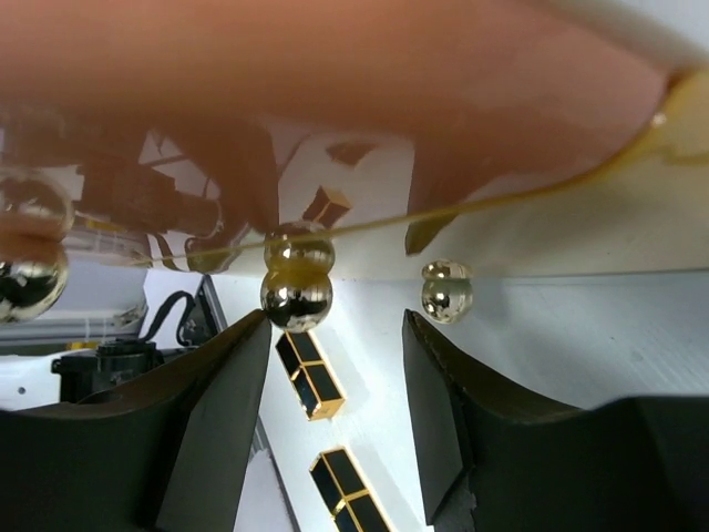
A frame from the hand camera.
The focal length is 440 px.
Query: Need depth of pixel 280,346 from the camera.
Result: It's 362mm away.
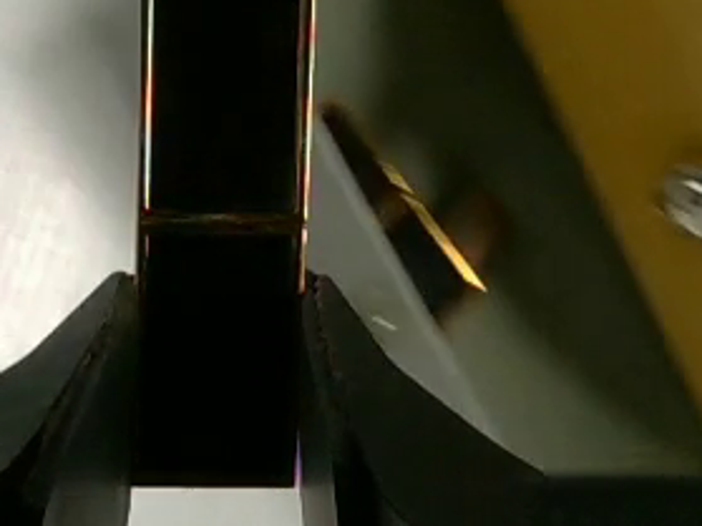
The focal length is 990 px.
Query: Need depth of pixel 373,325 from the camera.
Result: It's 266mm away.
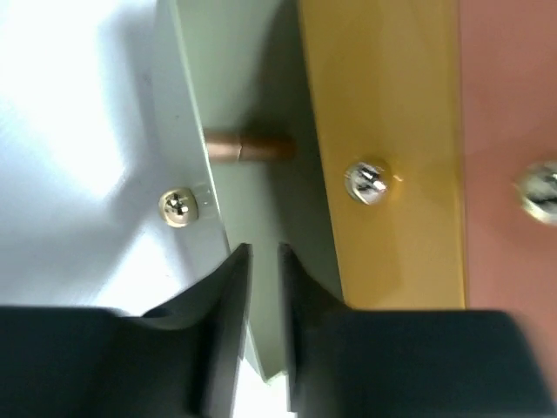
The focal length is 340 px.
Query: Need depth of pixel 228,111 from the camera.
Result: It's 243mm away.
